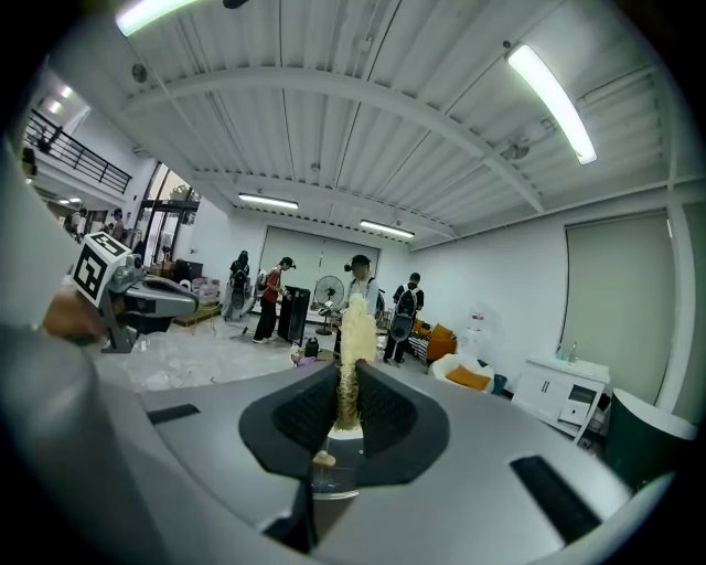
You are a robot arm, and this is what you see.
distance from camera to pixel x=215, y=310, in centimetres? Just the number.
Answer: 334.3
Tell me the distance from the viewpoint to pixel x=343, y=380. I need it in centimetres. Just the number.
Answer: 9.7
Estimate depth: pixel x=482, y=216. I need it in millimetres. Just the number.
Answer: 2511
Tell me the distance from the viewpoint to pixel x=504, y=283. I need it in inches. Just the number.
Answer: 86.5
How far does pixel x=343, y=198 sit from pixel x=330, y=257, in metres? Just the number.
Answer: 2.299
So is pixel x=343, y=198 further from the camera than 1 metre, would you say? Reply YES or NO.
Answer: YES
